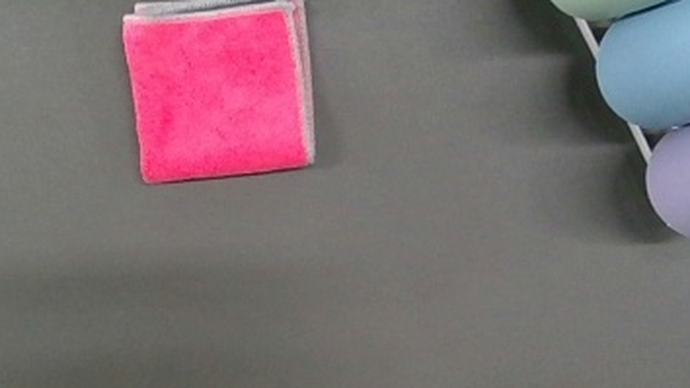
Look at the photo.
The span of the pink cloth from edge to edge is 0.120m.
